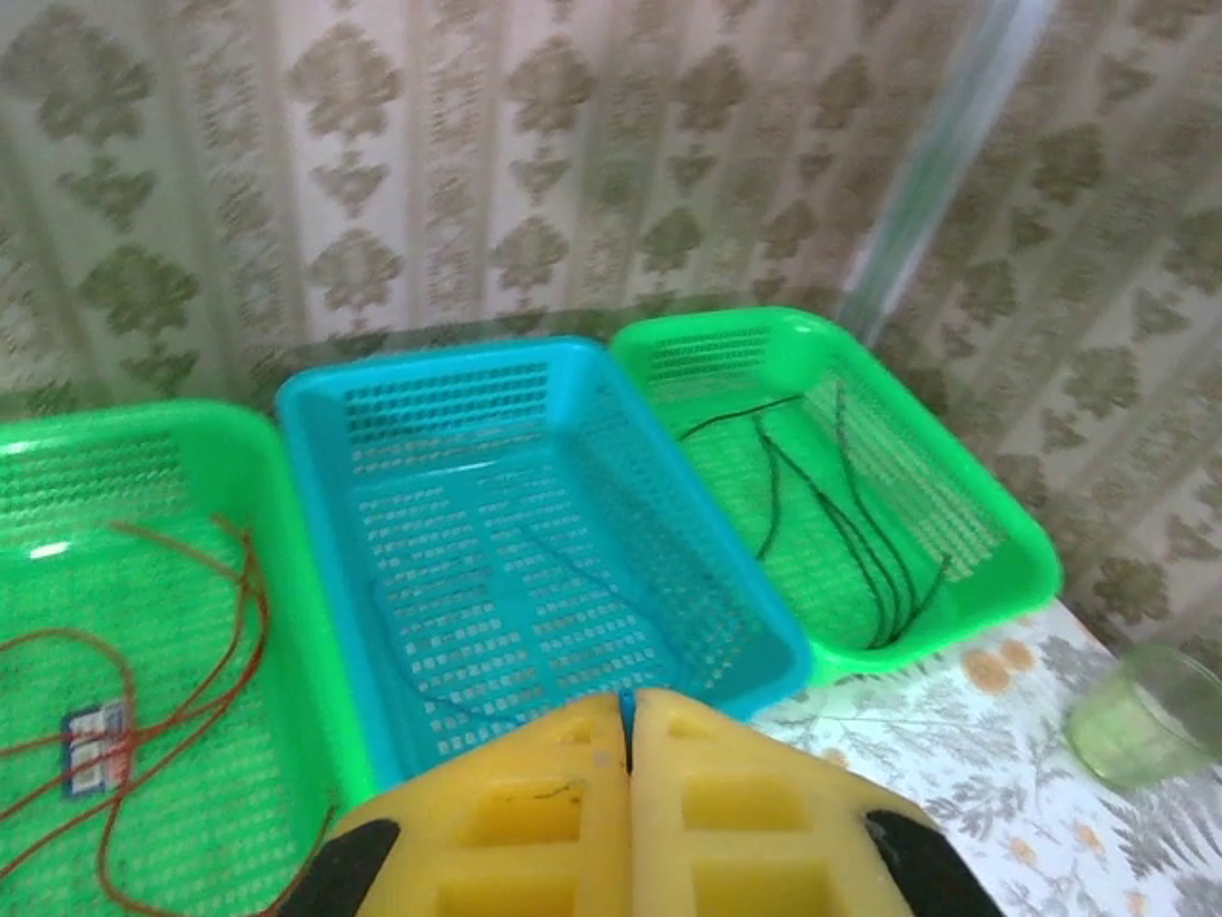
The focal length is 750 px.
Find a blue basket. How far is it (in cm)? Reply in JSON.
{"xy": [527, 554], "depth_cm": 59.6}
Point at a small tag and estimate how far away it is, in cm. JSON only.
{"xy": [86, 725], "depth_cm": 43.8}
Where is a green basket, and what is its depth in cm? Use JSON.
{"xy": [974, 553], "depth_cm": 63.2}
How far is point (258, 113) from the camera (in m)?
0.45
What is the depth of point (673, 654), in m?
0.55
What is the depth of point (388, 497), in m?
0.61
